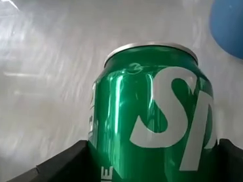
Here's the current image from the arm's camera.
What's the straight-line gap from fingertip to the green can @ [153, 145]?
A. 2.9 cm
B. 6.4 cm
A

